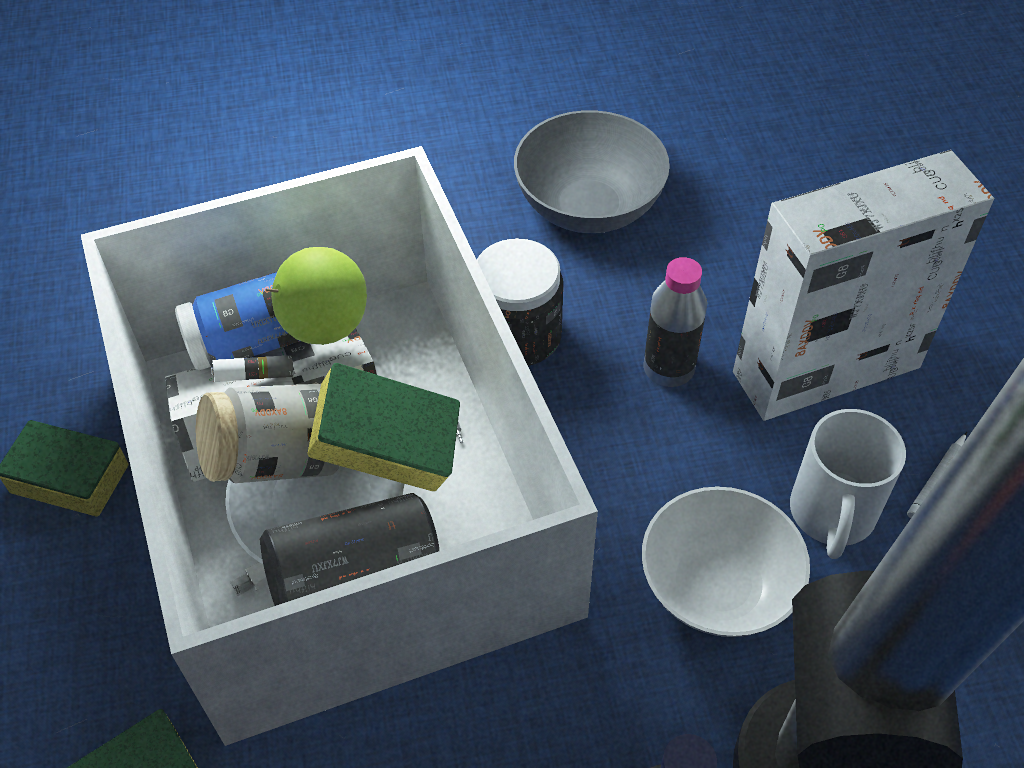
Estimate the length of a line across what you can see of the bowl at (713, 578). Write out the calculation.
True span ≈ 12.3 cm
Endpoints: (688, 624), (760, 497)
Span in the image = sqrt((760 - 688)^2 + (624 - 497)^2) = 146 px
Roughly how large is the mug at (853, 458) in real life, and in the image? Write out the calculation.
True span ≈ 11.7 cm
Endpoints: (815, 539), (874, 414)
Span in the image = sqrt((874 - 815)^2 + (539 - 414)^2) = 138 px
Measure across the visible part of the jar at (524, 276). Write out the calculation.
True span ≈ 10.7 cm
Endpoints: (507, 240), (557, 344)
Span in the image = sqrt((557 - 507)^2 + (344 - 240)^2) = 115 px
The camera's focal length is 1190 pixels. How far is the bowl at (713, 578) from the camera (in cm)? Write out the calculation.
Depth = focal length * true span / span in the image = 1190 * 12.3 / 146 = 100.3 cm
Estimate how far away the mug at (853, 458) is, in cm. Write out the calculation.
Depth = focal length * true span / span in the image = 1190 * 11.7 / 138 = 100.9 cm
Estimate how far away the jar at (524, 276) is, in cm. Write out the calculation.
Depth = focal length * true span / span in the image = 1190 * 10.7 / 115 = 110.7 cm
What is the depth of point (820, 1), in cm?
144.9
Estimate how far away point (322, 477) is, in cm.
98.6
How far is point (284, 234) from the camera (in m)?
1.06
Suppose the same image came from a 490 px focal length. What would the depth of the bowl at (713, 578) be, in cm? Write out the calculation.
Depth = focal length * true span / span in the image = 490 * 12.3 / 146 = 41.3 cm
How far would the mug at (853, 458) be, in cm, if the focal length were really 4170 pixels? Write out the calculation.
Depth = focal length * true span / span in the image = 4170 * 11.7 / 138 = 353.5 cm
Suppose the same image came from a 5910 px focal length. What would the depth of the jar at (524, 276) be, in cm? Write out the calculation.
Depth = focal length * true span / span in the image = 5910 * 10.7 / 115 = 549.9 cm
